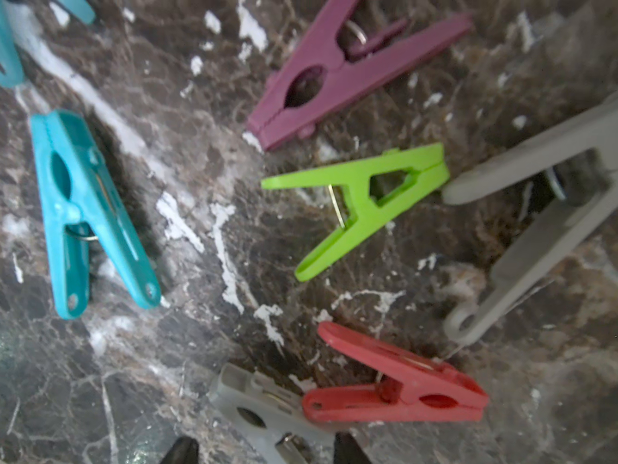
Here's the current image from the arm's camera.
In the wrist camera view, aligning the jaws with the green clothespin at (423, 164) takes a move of 2 in right and 3 in up.
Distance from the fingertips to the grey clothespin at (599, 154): 4 in.
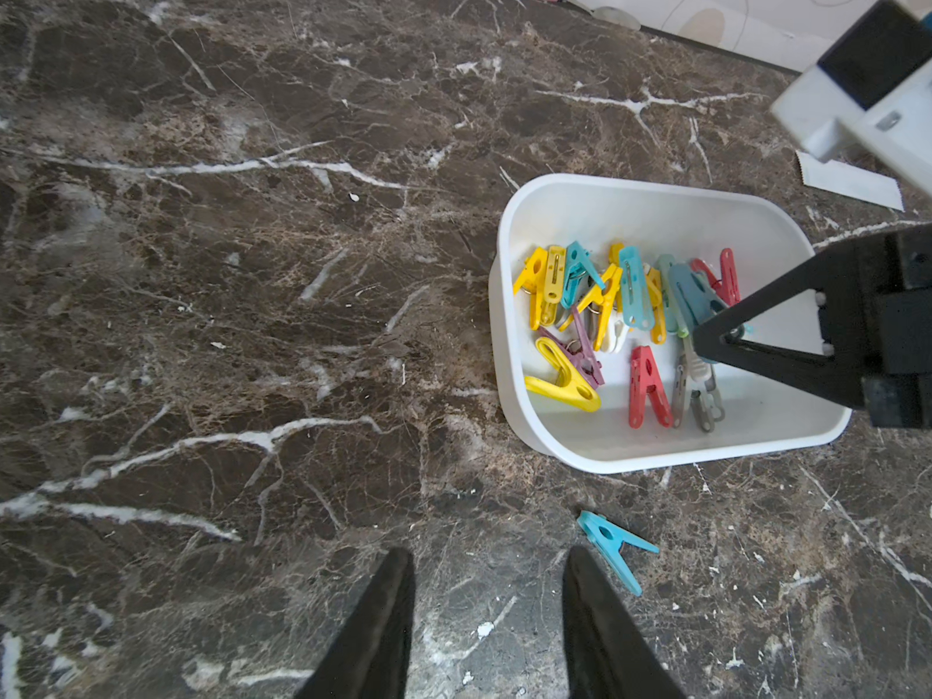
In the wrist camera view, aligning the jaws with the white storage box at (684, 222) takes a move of 6 in right and 1 in up.
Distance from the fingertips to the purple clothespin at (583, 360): 7 in.
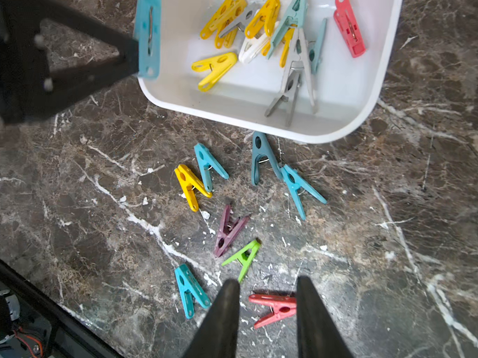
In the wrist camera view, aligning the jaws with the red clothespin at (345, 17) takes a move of 3 in right and 4 in up.
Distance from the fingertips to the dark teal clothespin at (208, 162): 8 in.
